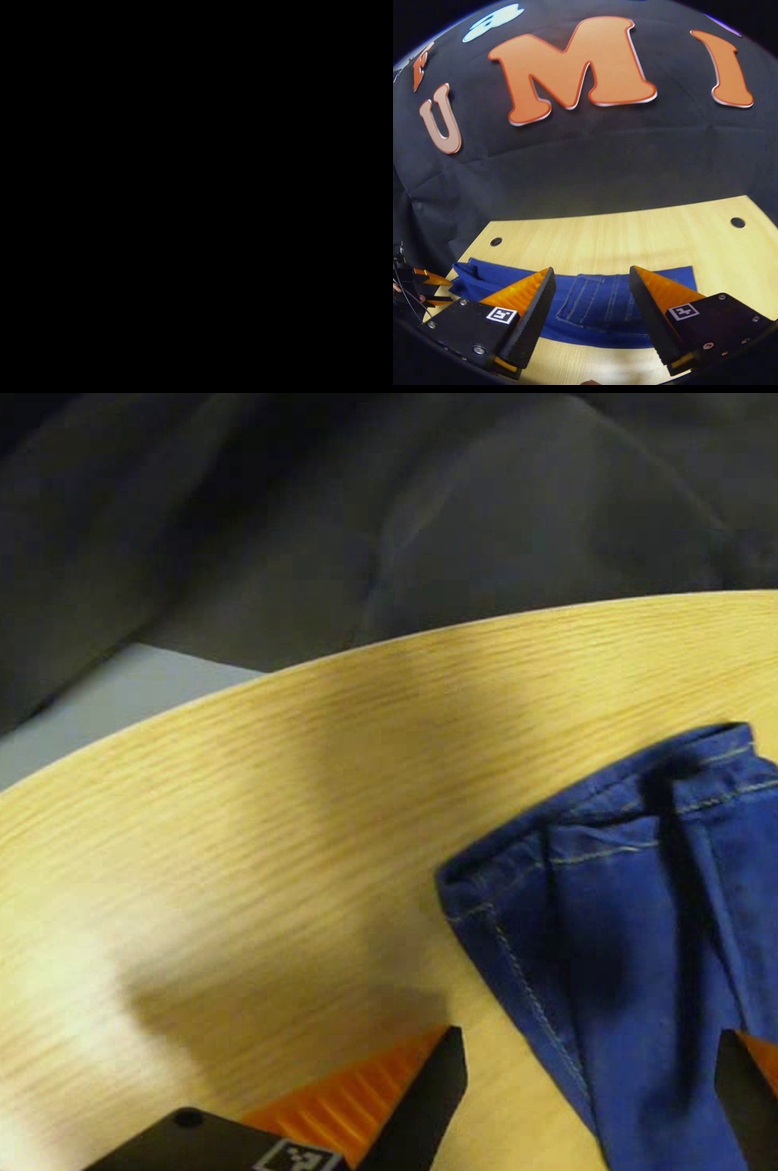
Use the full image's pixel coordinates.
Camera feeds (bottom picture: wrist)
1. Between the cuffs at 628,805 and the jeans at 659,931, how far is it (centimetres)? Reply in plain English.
distance from the jeans at 659,931 to the cuffs at 628,805 is roughly 6.4 cm
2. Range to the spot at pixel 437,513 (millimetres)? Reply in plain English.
Relative to the camera, the spot at pixel 437,513 sits at a depth of 472 mm.
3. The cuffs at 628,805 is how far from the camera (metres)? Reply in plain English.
From the lens, the cuffs at 628,805 is about 0.195 m away.
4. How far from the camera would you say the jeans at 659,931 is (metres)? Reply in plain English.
The jeans at 659,931 is at a depth of 0.178 m.
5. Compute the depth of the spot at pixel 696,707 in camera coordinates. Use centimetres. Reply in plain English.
Measured from the camera, the spot at pixel 696,707 is 23.4 cm away.
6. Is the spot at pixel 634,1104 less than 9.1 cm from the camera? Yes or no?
No
